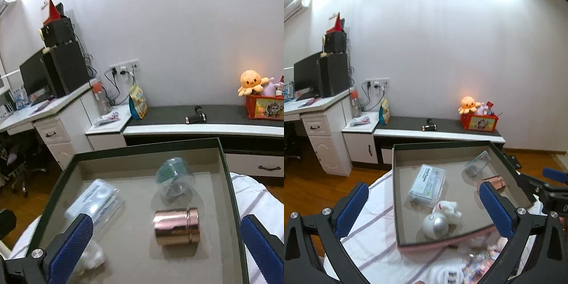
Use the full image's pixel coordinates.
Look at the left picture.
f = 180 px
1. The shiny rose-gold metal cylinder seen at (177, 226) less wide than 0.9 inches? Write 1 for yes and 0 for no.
0
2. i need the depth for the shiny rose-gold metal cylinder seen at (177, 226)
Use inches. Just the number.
7.4
